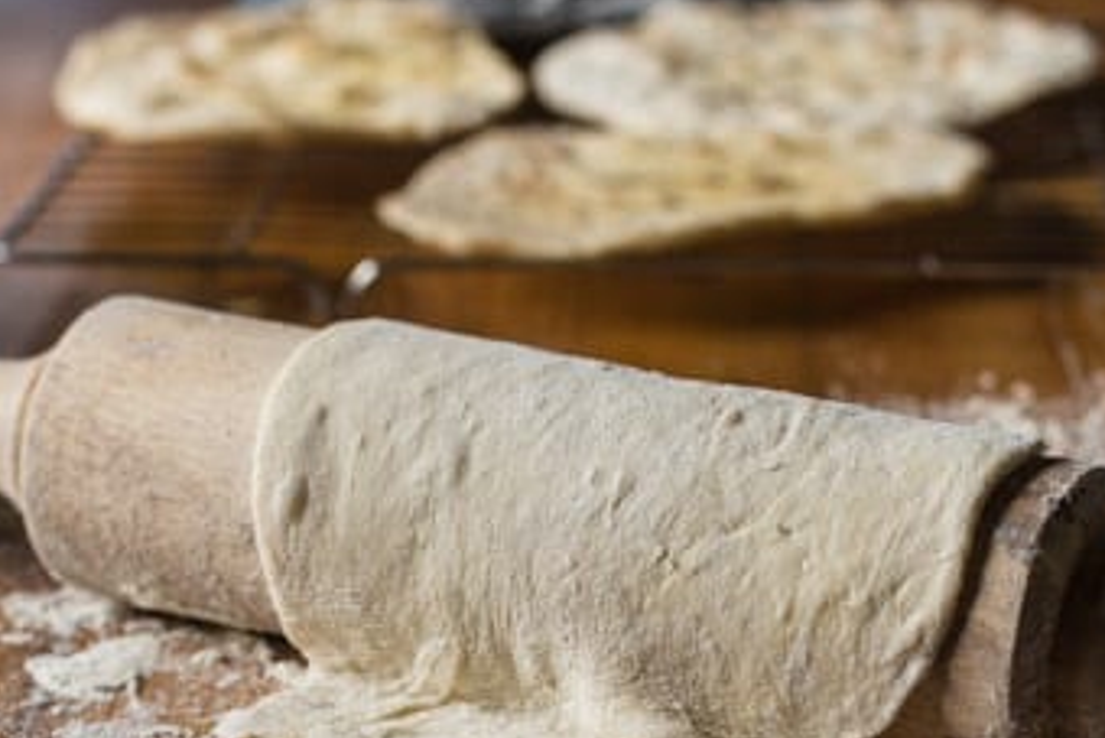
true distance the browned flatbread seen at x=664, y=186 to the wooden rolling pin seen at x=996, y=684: 33.8 centimeters.
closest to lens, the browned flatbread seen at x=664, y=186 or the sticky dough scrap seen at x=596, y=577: The sticky dough scrap.
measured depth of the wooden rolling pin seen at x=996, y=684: 72.3 centimeters.
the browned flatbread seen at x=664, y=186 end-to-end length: 16.1 centimeters.
